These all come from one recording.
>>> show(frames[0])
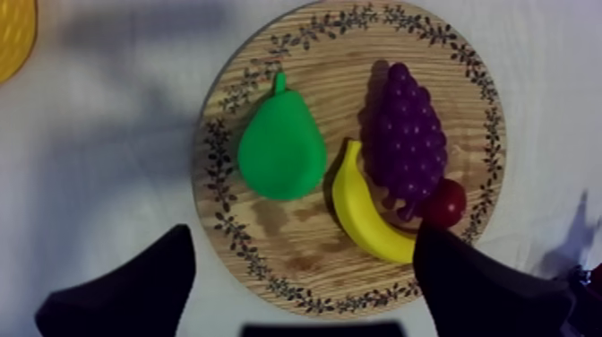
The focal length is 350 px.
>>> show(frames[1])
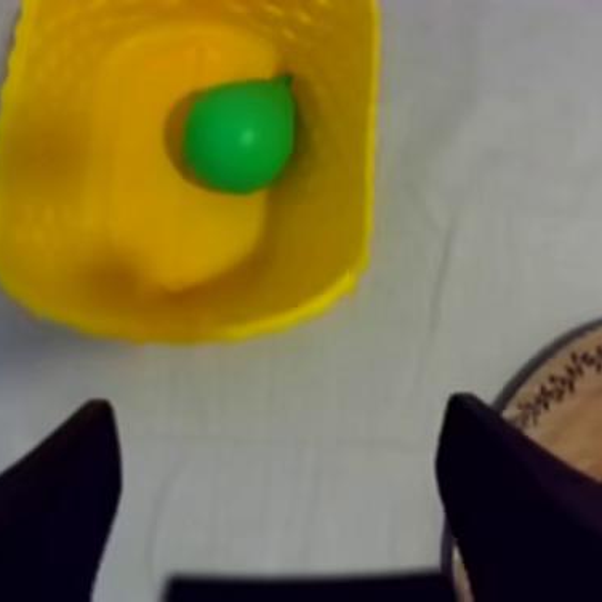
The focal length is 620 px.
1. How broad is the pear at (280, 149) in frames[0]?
about 6.9 centimeters
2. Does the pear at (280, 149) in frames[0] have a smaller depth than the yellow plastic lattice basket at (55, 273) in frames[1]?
yes
